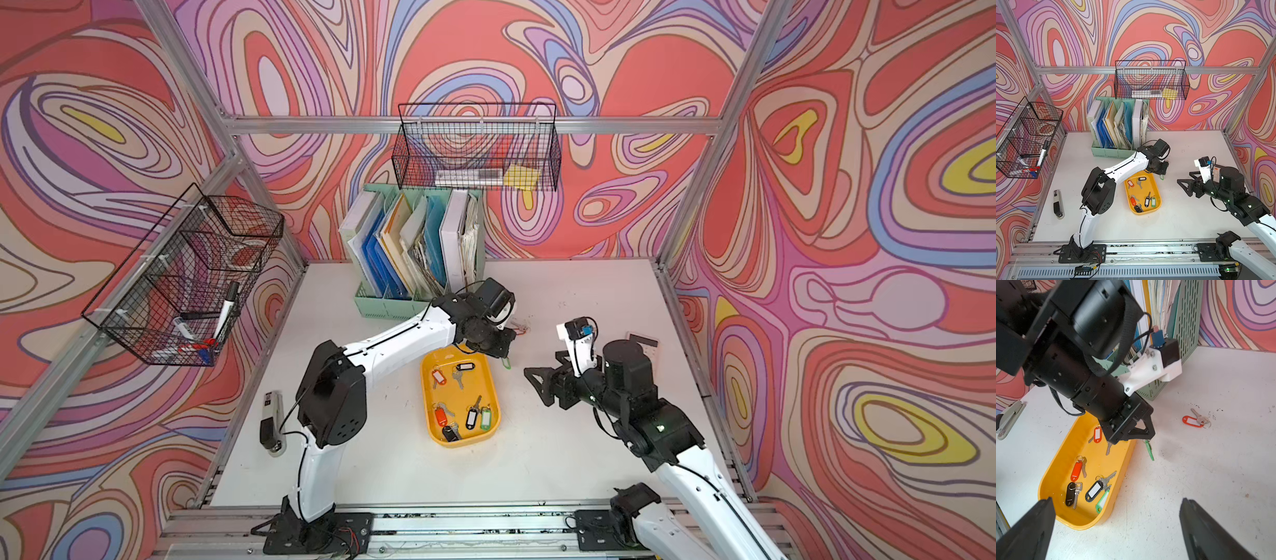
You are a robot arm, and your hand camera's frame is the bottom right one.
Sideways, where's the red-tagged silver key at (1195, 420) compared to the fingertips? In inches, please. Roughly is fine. 7 inches right
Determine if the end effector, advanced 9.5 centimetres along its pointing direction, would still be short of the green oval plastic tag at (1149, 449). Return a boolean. true
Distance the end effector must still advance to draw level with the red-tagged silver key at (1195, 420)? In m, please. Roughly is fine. 0.28 metres
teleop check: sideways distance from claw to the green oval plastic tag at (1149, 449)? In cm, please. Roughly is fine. 6 centimetres right
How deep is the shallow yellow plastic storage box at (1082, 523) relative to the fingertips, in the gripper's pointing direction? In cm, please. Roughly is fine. 12 centimetres
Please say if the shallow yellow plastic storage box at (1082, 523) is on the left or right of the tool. left
